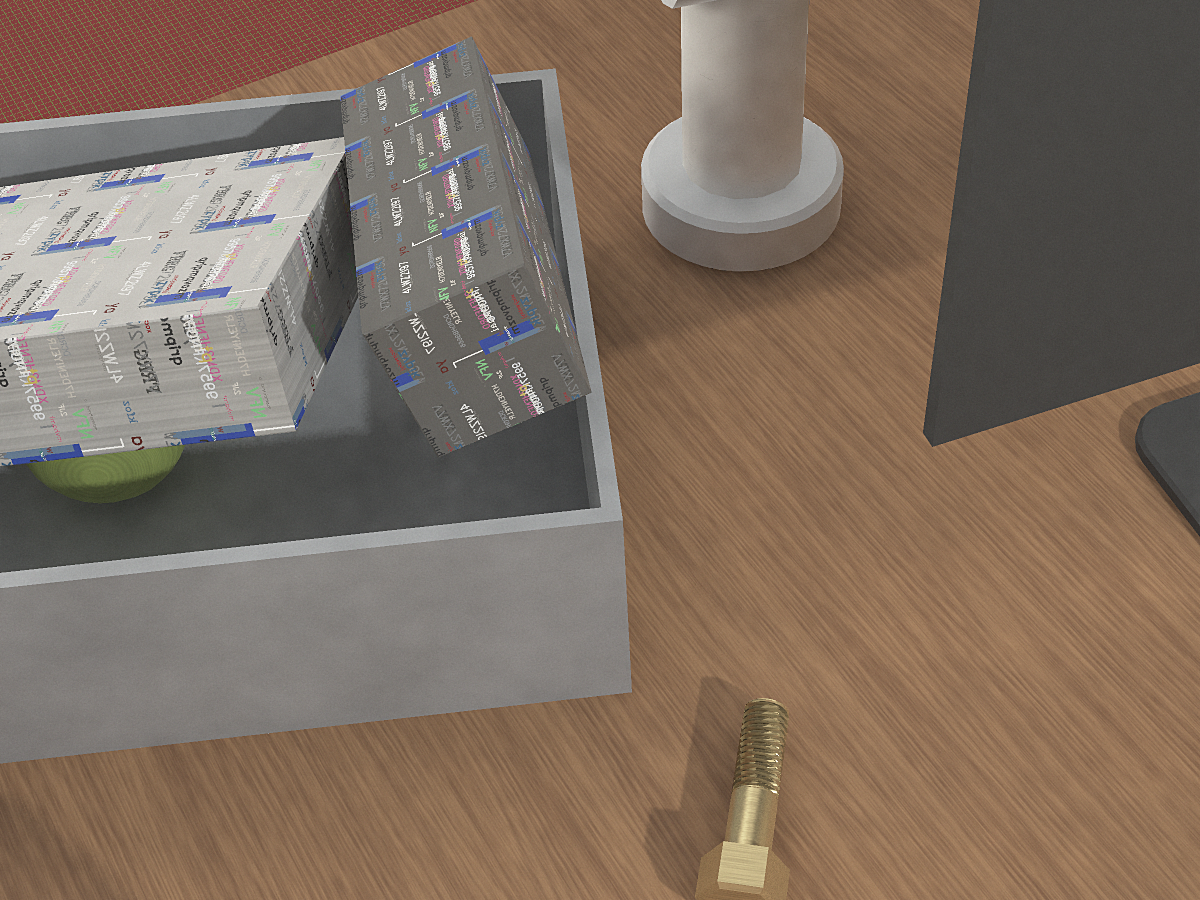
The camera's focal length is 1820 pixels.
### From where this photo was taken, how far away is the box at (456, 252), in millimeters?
About 724 mm

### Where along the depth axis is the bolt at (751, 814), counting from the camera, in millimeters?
About 737 mm

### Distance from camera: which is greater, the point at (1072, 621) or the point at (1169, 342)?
The point at (1072, 621)

